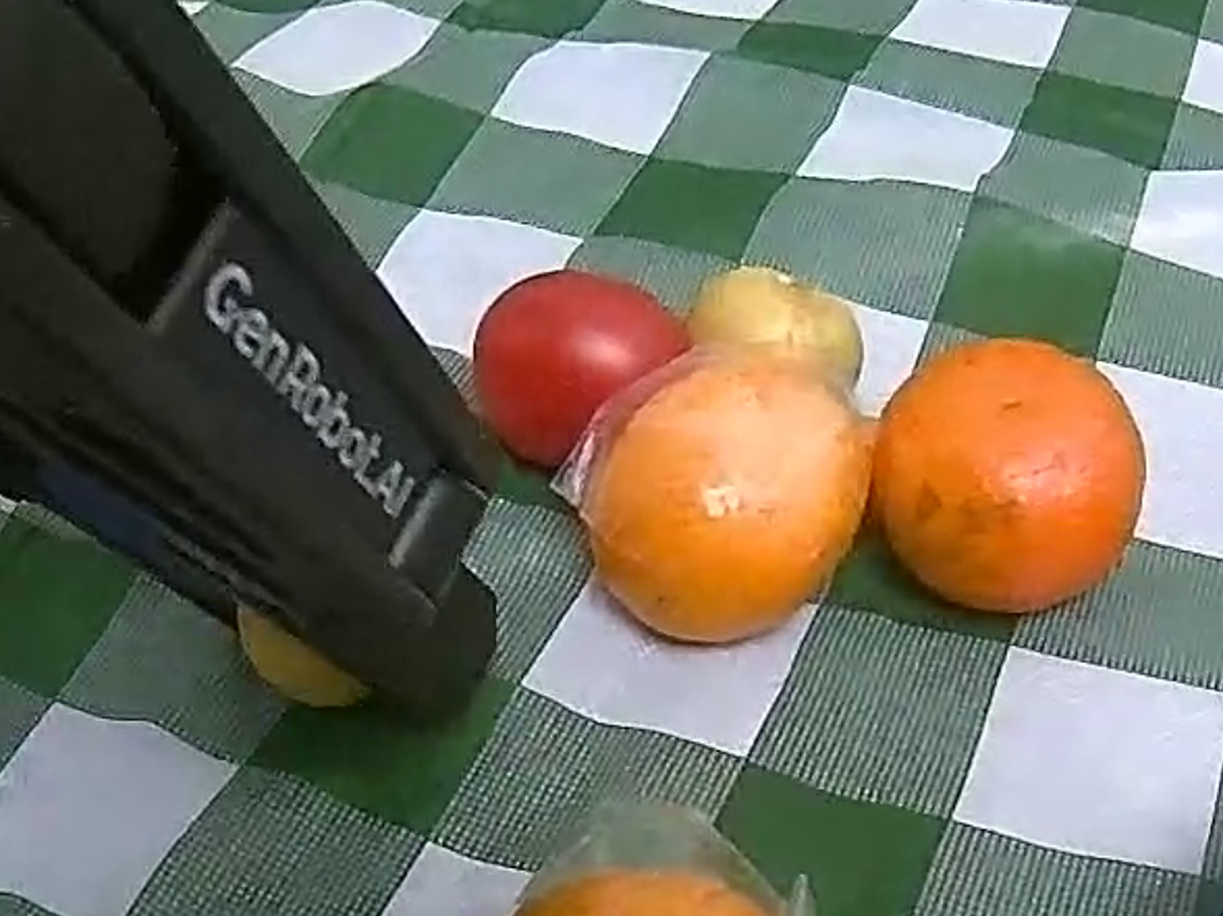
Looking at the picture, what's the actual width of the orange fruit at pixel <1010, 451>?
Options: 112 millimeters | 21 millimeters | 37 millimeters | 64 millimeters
37 millimeters
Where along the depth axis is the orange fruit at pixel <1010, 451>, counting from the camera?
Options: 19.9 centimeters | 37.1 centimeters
19.9 centimeters
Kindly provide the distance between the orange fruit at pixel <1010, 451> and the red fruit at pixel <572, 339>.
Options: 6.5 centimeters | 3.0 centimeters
6.5 centimeters
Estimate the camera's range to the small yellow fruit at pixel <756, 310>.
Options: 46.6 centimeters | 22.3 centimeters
22.3 centimeters
